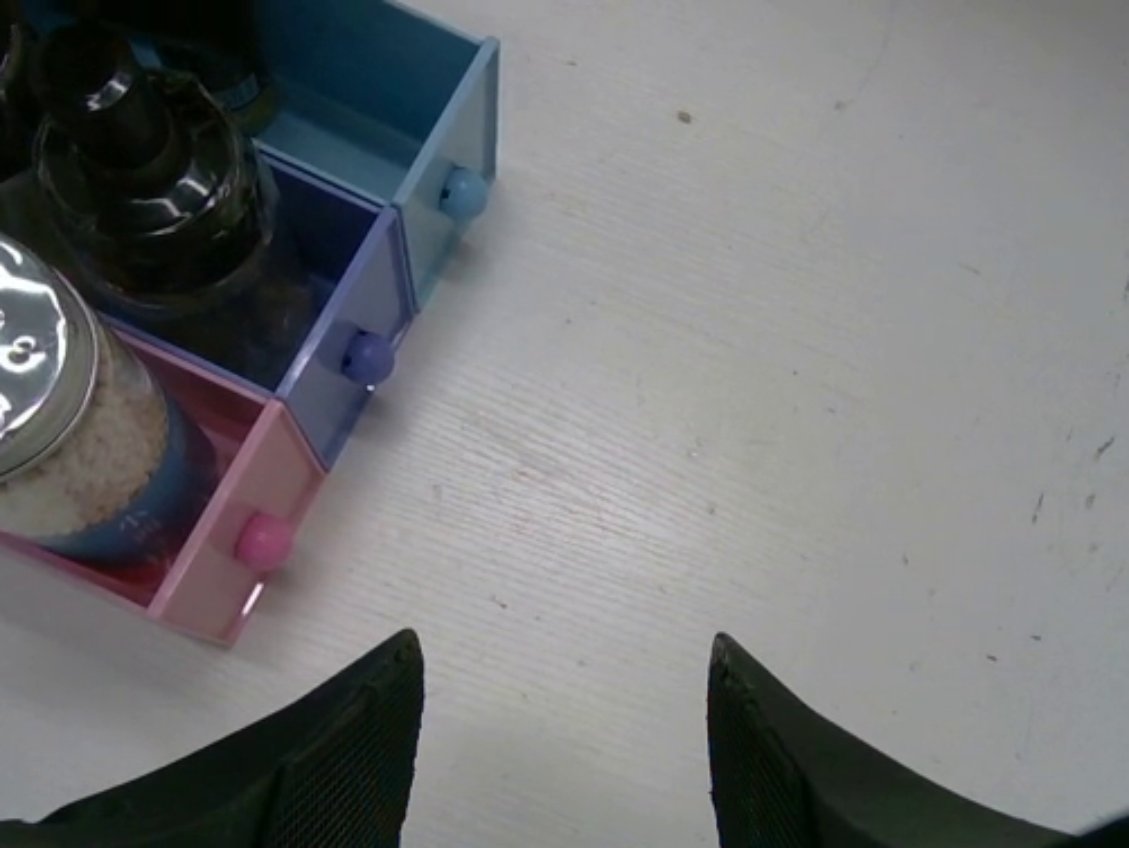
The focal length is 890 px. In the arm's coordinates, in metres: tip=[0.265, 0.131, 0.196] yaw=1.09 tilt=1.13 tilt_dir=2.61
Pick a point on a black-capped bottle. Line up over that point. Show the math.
Black-capped bottle: at (161, 192)
Spot straight below the gripper: (532, 717)
Offset right in the picture ≈ -0.106 m
Offset up in the picture ≈ 0.130 m
Picture right, in the arm's axes = (cos(yaw), sin(yaw)) = (cos(1.09), sin(1.09)) = (0.462, 0.887)
Picture up, in the arm's axes = (-sin(yaw), cos(yaw)) = (-0.887, 0.462)
Move = offset right × picture right + offset up × picture up = -0.106 × (0.462, 0.887) + 0.130 × (-0.887, 0.462) = (-0.164, -0.034) m
Target = tip + move = (0.265, 0.131) + (-0.164, -0.034) = (0.101, 0.097) m
Length of the move = √((-0.164)² + (-0.034)²) = 0.167 m
Lined up before the move (within 0.02 m)? 0.167 ≥ 0.02, so no
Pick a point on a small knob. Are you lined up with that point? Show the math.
Small knob: at (267, 540)
Spot straight below the gripper: (532, 717)
Offset right in the picture ≈ -0.090 m
Offset up in the picture ≈ 0.053 m
Picture right, in the arm's axes = (cos(yaw), sin(yaw)) = (cos(1.09), sin(1.09)) = (0.462, 0.887)
Picture up, in the arm's axes = (-sin(yaw), cos(yaw)) = (-0.887, 0.462)
Move = offset right × picture right + offset up × picture up = -0.090 × (0.462, 0.887) + 0.053 × (-0.887, 0.462) = (-0.089, -0.055) m
Target = tip + move = (0.265, 0.131) + (-0.089, -0.055) = (0.176, 0.076) m
Length of the move = √((-0.089)² + (-0.055)²) = 0.105 m
Lined up (within 0.02 m)? 0.105 ≥ 0.02, so no
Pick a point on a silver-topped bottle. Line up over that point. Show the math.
Silver-topped bottle: at (21, 418)
Spot straight below the gripper: (532, 717)
Offset right in the picture ≈ -0.112 m
Offset up in the picture ≈ 0.050 m
Picture right, in the arm's axes = (cos(yaw), sin(yaw)) = (cos(1.09), sin(1.09)) = (0.462, 0.887)
Picture up, in the arm's axes = (-sin(yaw), cos(yaw)) = (-0.887, 0.462)
Move = offset right × picture right + offset up × picture up = -0.112 × (0.462, 0.887) + 0.050 × (-0.887, 0.462) = (-0.096, -0.076) m
Target = tip + move = (0.265, 0.131) + (-0.096, -0.076) = (0.169, 0.055) m
Length of the move = √((-0.096)² + (-0.076)²) = 0.122 m
Lined up before the move (within 0.02 m)? 0.122 ≥ 0.02, so no
